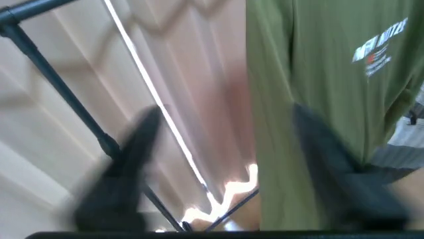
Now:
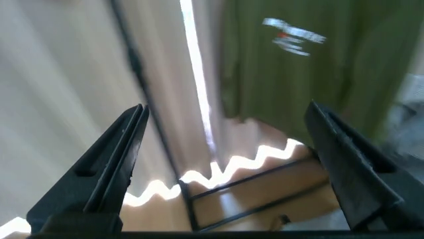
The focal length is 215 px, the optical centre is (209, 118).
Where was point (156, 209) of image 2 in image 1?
out of view
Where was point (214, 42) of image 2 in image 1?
[178, 94]
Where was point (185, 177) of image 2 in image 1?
[186, 217]
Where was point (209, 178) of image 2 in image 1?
[209, 212]
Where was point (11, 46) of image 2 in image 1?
out of view
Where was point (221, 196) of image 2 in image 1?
[225, 226]
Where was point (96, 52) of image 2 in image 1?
[68, 136]
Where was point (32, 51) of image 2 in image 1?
out of view
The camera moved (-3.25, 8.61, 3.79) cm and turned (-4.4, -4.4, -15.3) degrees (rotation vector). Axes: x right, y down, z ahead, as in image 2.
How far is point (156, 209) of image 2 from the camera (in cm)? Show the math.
In image 1: out of view, so can't triangulate
Depth by eye ≈ 104.9 cm
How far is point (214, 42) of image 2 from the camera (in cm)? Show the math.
In image 1: (178, 94)
Lens distortion: small
Corrected for the turn = (178, 94) rotated by (4.4, 4.4, 15.3) degrees = (204, 72)
Parallax in y = 72 − 42 = 30 px
Pixels from centre = 72 − 118 = -46 px
Depth = (focal length × move down − pixels from centre × move ahead) / parallax = (215 × 8.61 − (-46) × 3.79) / 30 = (1851.15 − (-174.34)) / 30 = 2025.49 / 30 = 67.5 cm
